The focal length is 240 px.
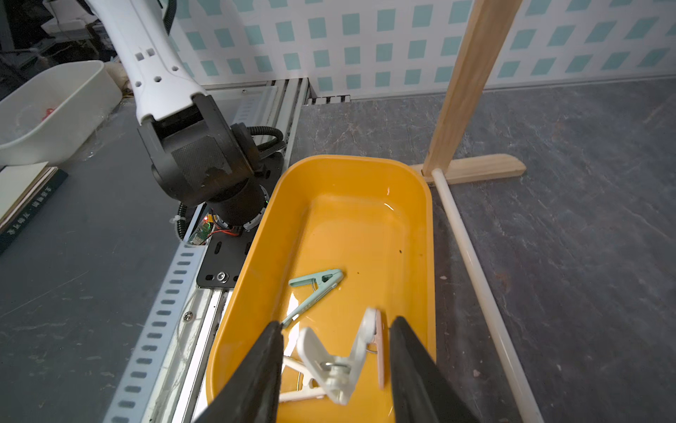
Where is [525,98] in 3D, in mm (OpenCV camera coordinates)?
(318, -163, 387)

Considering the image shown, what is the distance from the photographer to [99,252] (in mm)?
319

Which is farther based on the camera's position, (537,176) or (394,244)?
(537,176)

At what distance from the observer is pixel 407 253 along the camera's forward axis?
10.46 inches

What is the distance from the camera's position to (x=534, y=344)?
214mm

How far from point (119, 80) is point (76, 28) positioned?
0.489 metres

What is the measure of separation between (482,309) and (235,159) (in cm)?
26.5

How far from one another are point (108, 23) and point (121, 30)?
0.047 feet

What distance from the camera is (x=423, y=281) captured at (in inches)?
7.92

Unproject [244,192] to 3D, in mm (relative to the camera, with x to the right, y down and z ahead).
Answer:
(-95, -13, 254)

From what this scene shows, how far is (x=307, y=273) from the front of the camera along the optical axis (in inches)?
10.65

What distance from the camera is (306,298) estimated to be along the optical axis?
25.5cm

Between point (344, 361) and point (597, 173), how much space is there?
390 mm

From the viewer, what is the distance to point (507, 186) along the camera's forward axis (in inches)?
11.98

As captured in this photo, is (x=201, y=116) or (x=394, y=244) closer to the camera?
(x=201, y=116)

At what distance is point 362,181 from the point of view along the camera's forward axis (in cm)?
29.2

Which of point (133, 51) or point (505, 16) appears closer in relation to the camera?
point (505, 16)
